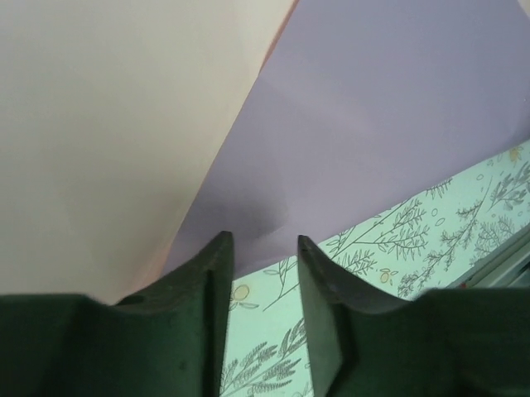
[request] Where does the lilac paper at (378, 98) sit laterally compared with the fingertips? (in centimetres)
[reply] right by 6.6
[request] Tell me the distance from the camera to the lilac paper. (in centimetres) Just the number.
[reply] 18.9
